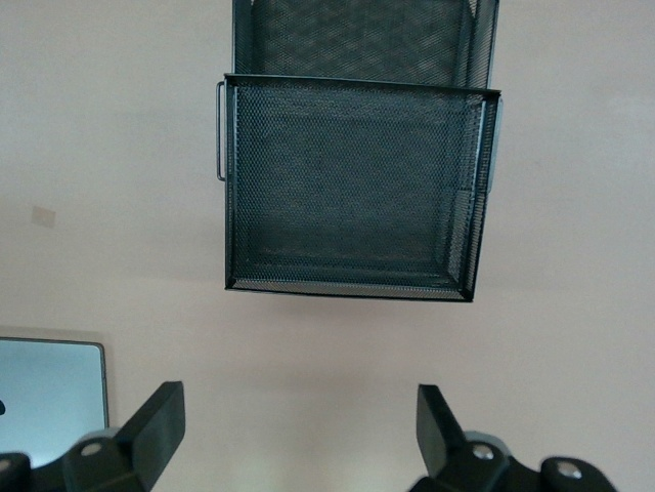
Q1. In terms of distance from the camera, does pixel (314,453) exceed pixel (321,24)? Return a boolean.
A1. true

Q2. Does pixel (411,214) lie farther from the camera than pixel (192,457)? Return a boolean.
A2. false

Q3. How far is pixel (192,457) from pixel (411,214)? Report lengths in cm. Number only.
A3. 49.4

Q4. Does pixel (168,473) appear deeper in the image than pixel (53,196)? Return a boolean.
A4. true

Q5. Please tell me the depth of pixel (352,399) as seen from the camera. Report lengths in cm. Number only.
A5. 58.6

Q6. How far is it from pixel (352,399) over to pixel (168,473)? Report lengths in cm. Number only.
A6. 31.4

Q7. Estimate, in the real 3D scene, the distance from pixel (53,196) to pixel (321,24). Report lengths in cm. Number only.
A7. 41.2

